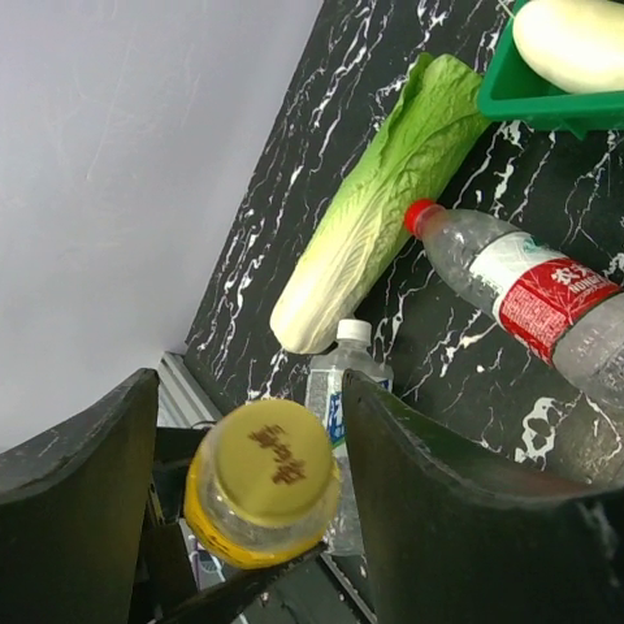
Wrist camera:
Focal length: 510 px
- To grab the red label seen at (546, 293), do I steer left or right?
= right
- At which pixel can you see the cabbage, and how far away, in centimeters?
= (384, 195), 43.5 cm
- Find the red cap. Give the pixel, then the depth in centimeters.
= (420, 213), 42.1 cm
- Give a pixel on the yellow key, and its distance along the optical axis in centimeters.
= can't see any yellow key
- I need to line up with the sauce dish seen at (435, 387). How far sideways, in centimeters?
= not in this picture
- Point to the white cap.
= (355, 332)
